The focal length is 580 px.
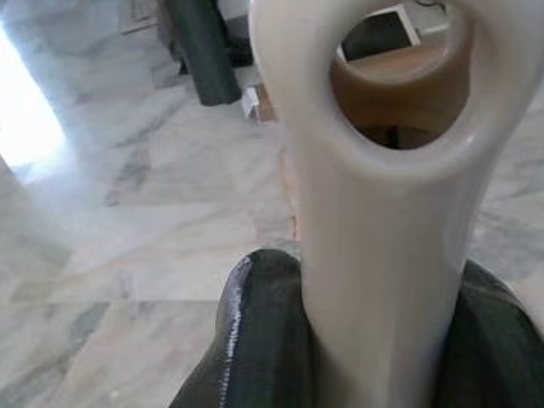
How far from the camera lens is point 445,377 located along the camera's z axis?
0.249 feet

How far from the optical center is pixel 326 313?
71 mm

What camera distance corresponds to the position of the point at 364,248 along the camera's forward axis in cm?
6.4

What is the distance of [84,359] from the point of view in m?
1.11

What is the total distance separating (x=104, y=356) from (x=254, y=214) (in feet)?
1.44

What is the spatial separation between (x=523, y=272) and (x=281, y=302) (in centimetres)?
105.1

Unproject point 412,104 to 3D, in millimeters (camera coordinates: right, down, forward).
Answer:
(16, -11, 64)

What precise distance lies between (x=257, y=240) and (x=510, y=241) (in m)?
0.52

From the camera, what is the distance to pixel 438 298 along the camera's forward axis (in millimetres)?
69

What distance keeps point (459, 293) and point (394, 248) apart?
19 mm

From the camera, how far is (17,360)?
115.2 centimetres

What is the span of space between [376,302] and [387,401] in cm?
2.2

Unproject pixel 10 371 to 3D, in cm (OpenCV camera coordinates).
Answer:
(-49.8, 32.3, 113.3)

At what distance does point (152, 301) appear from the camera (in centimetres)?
118.6

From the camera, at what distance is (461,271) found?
0.07 meters

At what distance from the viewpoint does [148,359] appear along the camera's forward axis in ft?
3.52

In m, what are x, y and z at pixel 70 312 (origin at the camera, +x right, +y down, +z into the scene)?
(-0.413, 0.225, 1.219)
